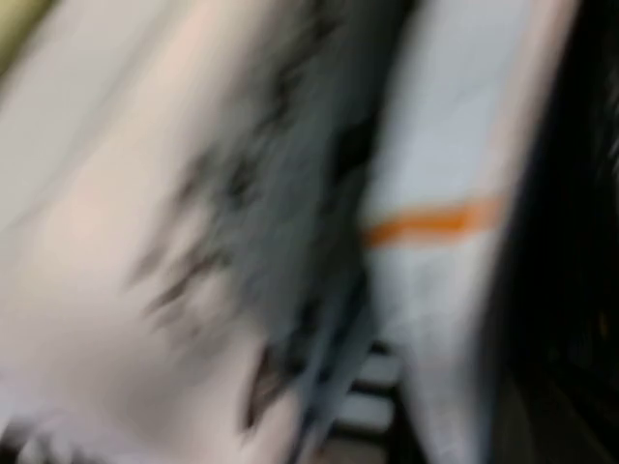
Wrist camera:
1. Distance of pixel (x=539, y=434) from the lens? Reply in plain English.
Along the camera's viewing axis, pixel (x=539, y=434) is 3.4 inches out.
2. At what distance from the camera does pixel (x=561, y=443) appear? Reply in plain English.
From the lens, pixel (x=561, y=443) is about 3.3 inches away.
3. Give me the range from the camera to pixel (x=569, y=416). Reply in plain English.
Seen from the camera, pixel (x=569, y=416) lies at a depth of 3.6 inches.
